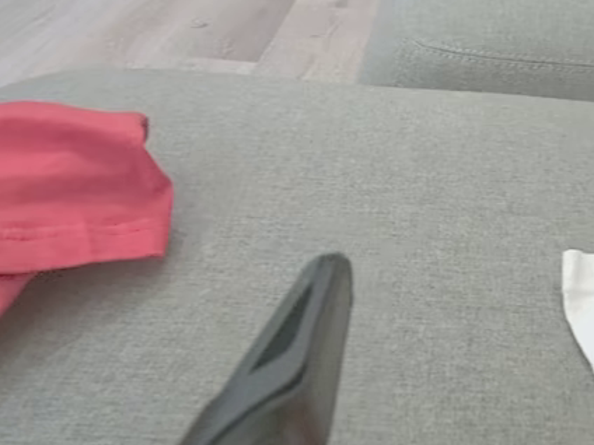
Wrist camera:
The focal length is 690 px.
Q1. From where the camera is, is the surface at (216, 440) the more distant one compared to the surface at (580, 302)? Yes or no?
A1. no

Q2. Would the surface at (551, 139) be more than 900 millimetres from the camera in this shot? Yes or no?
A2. no

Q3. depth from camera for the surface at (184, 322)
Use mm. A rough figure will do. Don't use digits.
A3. two hundred sixty millimetres

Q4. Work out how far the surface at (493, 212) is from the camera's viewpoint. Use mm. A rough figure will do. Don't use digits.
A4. two hundred ninety-five millimetres

